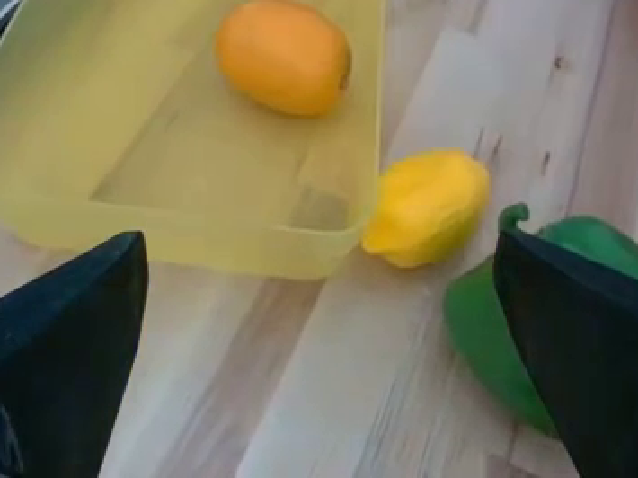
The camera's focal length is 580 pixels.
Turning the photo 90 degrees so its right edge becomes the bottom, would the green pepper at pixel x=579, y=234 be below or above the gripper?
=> below
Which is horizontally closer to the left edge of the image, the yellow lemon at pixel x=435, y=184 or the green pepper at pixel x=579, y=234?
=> the yellow lemon
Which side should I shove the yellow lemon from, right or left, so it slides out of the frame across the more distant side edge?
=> right
